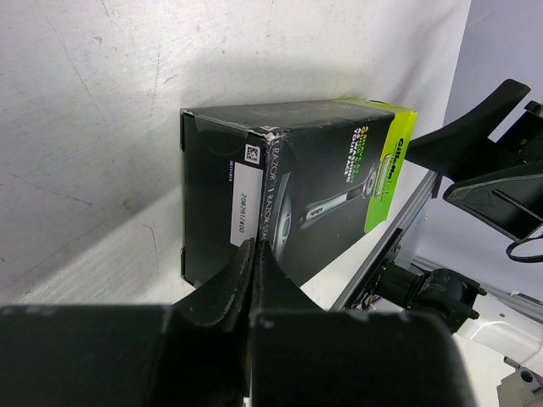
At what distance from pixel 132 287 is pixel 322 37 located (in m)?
0.195

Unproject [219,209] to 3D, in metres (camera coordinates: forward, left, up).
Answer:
(0.157, 0.024, -0.001)

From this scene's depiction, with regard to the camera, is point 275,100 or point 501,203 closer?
point 275,100

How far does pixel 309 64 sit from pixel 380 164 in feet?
0.279

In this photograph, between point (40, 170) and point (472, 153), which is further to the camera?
point (472, 153)

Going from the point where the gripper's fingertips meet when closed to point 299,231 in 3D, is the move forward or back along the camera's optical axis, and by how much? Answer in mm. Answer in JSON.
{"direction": "forward", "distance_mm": 26}

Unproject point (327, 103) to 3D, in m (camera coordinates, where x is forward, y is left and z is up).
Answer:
(0.231, -0.040, 0.072)

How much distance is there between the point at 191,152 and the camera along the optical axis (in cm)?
15.8

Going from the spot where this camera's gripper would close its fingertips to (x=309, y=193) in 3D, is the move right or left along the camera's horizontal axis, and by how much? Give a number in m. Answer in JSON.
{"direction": "right", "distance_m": 0.025}

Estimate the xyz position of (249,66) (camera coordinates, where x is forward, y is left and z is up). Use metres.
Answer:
(0.179, 0.011, 0.076)

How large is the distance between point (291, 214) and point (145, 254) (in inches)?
2.99

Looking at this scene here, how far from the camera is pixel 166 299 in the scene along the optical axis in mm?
192

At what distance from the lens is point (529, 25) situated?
49.6 cm

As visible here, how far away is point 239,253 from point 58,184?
0.238 feet

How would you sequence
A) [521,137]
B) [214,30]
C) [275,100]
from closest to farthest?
[214,30], [275,100], [521,137]

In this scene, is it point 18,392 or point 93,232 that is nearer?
point 18,392

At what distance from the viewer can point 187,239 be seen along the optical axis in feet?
0.594

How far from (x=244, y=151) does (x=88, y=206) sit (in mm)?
68

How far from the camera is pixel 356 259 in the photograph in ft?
1.532

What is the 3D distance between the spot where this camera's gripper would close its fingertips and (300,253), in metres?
0.045

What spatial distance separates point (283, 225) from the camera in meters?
0.160

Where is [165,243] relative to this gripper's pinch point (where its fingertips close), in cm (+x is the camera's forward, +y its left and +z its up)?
(2.6, 5.0, -0.2)

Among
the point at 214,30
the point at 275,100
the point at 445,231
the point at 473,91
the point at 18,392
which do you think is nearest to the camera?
the point at 18,392

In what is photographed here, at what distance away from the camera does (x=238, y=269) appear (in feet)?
0.345

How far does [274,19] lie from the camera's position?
181mm

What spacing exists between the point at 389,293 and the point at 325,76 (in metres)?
0.412

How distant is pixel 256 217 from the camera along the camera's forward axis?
14.5 centimetres
